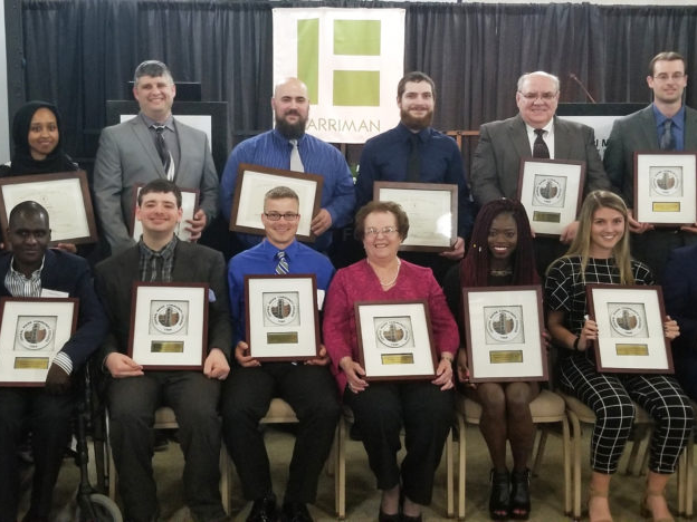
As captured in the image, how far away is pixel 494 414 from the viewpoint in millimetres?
3722

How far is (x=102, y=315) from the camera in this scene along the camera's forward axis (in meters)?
3.73

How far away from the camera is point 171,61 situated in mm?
7640

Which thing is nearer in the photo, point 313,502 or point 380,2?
point 313,502

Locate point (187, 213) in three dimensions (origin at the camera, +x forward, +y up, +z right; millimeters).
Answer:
(4409, 247, -841)

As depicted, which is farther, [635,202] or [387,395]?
[635,202]

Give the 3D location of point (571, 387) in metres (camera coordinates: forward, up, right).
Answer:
(3.92, -0.58, 1.03)

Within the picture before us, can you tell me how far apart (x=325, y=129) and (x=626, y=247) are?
157 inches

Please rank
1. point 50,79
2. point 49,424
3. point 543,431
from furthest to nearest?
point 50,79
point 543,431
point 49,424

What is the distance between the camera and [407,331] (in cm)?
372

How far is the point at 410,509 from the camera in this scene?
12.3 ft

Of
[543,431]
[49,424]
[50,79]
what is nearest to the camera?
[49,424]

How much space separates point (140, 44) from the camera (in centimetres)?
757

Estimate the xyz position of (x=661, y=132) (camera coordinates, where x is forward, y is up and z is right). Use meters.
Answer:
(4.76, 0.72, 1.75)

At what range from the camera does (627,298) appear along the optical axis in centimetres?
384

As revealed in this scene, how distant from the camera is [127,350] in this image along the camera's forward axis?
3.72m

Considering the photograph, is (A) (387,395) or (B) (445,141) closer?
(A) (387,395)

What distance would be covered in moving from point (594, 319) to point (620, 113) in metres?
2.91

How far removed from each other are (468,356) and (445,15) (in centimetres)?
481

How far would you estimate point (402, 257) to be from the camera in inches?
192

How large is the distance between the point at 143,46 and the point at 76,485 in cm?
457

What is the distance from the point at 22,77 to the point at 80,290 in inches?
130

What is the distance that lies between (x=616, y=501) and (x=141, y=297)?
7.93 feet
